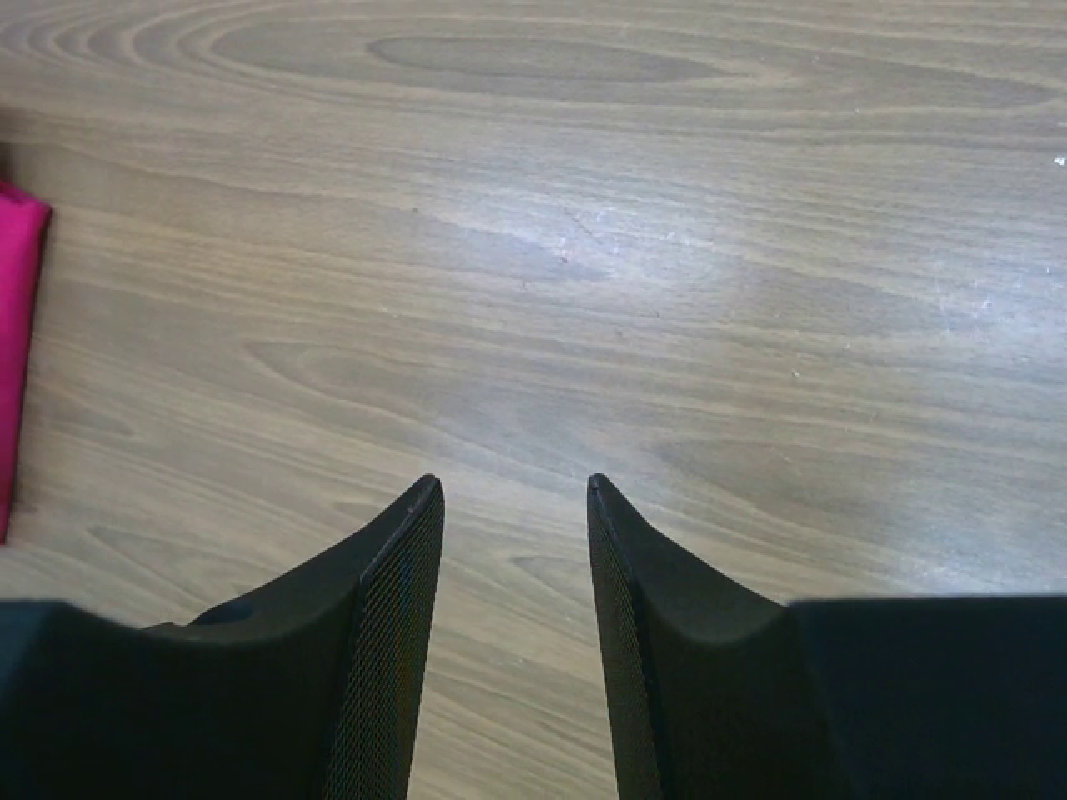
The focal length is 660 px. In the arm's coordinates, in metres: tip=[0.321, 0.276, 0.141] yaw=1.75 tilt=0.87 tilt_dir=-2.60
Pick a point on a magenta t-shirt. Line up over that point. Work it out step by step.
Magenta t-shirt: at (14, 334)
Spot straight below the gripper: (642, 428)
Offset right in the image ≈ -0.383 m
Offset up in the image ≈ 0.044 m
Image right, in the arm's axes = (cos(yaw), sin(yaw)) = (cos(1.75), sin(1.75)) = (-0.178, 0.984)
Image up, in the arm's axes = (-sin(yaw), cos(yaw)) = (-0.984, -0.178)
Move = offset right × image right + offset up × image up = -0.383 × (-0.178, 0.984) + 0.044 × (-0.984, -0.178) = (0.025, -0.385) m
New position = tip + move = (0.321, 0.276) + (0.025, -0.385) = (0.346, -0.109) m
Distance to move = √(0.025² + (-0.385)²) = 0.386 m
Lined up already (within 0.02 m)? 0.386 ≥ 0.02, so no
